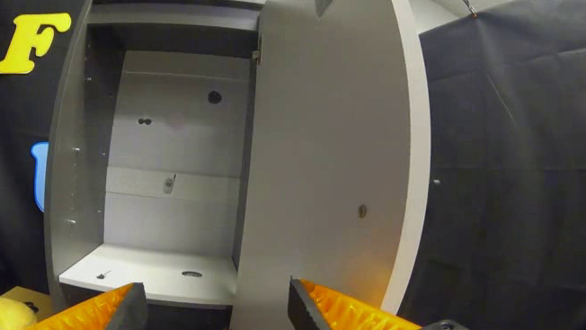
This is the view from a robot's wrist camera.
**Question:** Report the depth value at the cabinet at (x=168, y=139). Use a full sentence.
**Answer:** Along the camera's viewing axis, the cabinet at (x=168, y=139) is 68.6 centimeters out.

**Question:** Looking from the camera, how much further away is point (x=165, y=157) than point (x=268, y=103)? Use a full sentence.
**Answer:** The depth offset of point (x=165, y=157) relative to point (x=268, y=103) is 29.3 centimeters.

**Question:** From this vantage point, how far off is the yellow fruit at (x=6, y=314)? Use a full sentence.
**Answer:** The yellow fruit at (x=6, y=314) appears at a camera distance of 33.4 centimeters.

